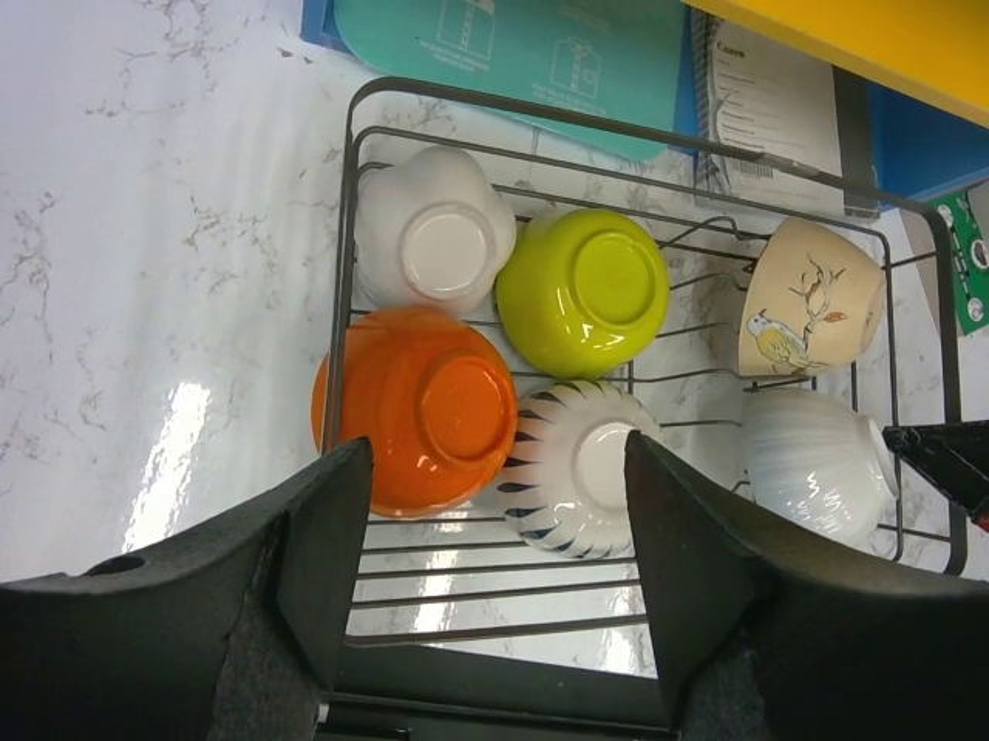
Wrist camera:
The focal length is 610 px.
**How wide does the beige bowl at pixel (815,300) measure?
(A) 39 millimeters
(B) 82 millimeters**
(B)

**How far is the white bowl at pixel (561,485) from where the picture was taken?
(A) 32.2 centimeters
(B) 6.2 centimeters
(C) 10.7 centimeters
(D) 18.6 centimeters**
(A)

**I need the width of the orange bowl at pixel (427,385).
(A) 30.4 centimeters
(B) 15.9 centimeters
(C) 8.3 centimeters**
(C)

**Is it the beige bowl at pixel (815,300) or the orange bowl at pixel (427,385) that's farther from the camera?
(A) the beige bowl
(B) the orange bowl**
(A)

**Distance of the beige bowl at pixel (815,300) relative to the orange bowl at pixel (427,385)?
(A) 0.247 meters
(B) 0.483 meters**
(A)

